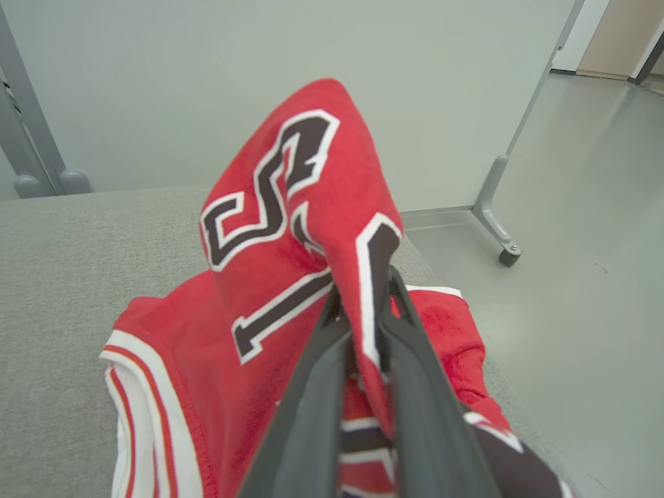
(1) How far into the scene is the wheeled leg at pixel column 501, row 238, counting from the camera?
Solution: 97.2 cm
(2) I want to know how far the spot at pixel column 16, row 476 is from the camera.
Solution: 17.8 cm
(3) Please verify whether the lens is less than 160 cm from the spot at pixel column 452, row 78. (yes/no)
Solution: yes
